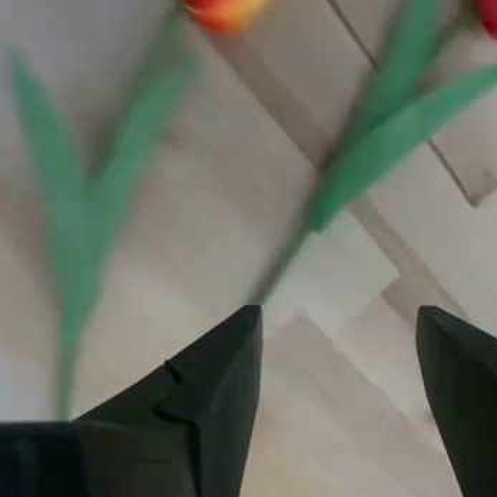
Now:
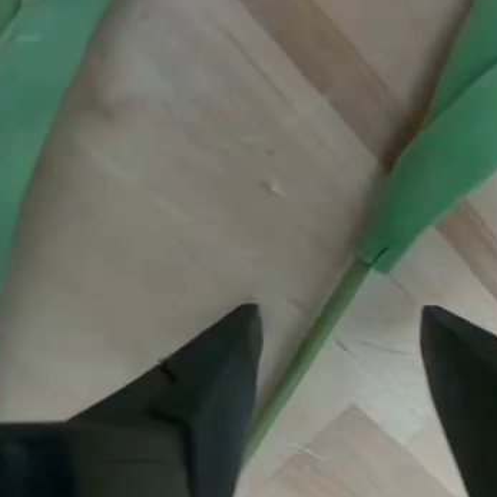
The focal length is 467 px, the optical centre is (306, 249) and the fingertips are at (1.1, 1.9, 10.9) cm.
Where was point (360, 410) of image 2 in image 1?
[304, 313]
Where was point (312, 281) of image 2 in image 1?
[279, 235]
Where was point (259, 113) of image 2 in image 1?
[255, 143]
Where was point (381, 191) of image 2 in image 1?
[318, 188]
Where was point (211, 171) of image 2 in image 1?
[227, 174]
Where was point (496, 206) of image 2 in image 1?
[381, 197]
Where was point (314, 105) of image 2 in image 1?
[282, 140]
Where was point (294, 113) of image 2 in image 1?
[271, 143]
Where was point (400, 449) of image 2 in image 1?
[331, 342]
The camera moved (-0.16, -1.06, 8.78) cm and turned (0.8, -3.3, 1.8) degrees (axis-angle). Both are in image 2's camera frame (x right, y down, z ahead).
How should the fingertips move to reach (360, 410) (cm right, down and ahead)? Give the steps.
Same point in image 1: (304, 313)
Lens distortion: small
Without the rotation = (304, 313) rotated by (-0.8, 3.3, -1.8) degrees = (333, 319)
Disparity in y = 319 − 410 = -91 px
Pixels from centre = 319 − 249 = 70 px
Depth = (focal length × move down − pixels from centre × move ahead) / disparity = (467 × (-1.06) − 70 × 8.78) / (-91) = (-495.02 − 614.6) / (-91) = -1109.62 / (-91) = 12.2 cm
Right of the camera = (x − centre x) × depth / focal length = (360 − 306) × 12.2 / 467 = 1.4 cm
Down from the camera = (y − centre y) × depth / focal length = (410 − 249) × 12.2 / 467 = 4.2 cm
Offset = (right, down, depth) − fingertips = (1.4, 4.2, 12.2) − (1.1, 1.9, 10.9) = (0.3, 2.3, 1.3) cm
Would the fingertips close on that exact spot? no
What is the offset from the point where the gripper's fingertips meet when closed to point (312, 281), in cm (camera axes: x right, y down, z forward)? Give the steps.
Same point in image 1: (279, 235)
Lens distortion: small
Without the rotation = (279, 235) rotated by (-0.8, 3.3, -1.8) degrees = (306, 242)
Disparity in y = 242 − 281 = -39 px
Pixels from centre = 242 − 249 = -7 px
Depth = (focal length × move down − pixels from centre × move ahead) / disparity = (467 × (-1.06) − (-7) × 8.78) / (-39) = (-495.02 − (-61.46)) / (-39) = -433.56 / (-39) = 11.1 cm
Right of the camera = (x − centre x) × depth / focal length = (312 − 306) × 11.1 / 467 = 0.1 cm
Down from the camera = (y − centre y) × depth / focal length = (281 − 249) × 11.1 / 467 = 0.8 cm
Offset = (right, down, depth) − fingertips = (0.1, 0.8, 11.1) − (1.1, 1.9, 10.9) = (-1.0, -1.1, 0.2) cm
Would the fingertips close on that exact spot? maybe
